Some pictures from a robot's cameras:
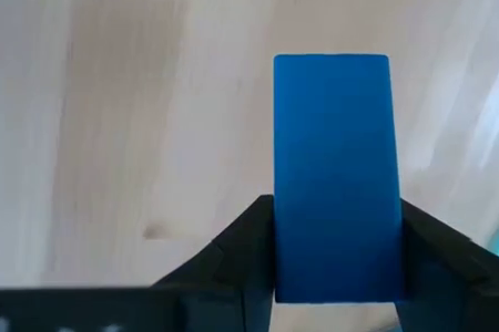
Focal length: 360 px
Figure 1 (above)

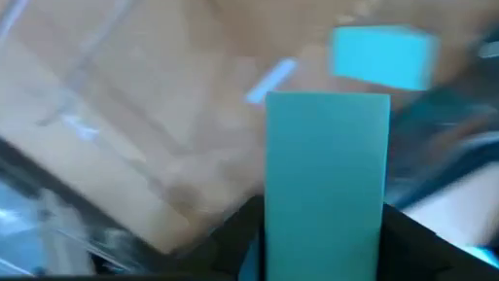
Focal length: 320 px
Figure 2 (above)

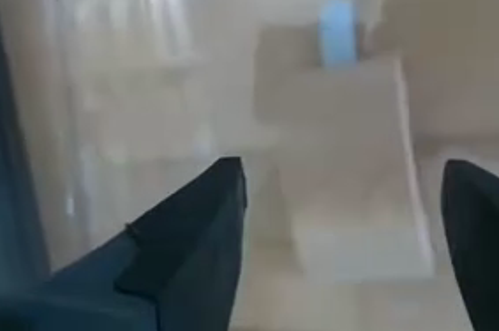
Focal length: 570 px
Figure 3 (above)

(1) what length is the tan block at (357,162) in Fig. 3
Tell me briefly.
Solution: Approximately 62 millimeters.
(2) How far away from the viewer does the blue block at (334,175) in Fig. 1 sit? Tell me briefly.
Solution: Depth: 85 millimeters.
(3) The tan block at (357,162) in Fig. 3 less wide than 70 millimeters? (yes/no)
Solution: yes
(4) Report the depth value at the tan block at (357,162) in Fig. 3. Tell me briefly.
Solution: 160 millimeters from the camera.
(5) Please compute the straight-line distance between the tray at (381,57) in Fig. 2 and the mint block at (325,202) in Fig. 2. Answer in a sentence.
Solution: My estimate is 155 millimeters.
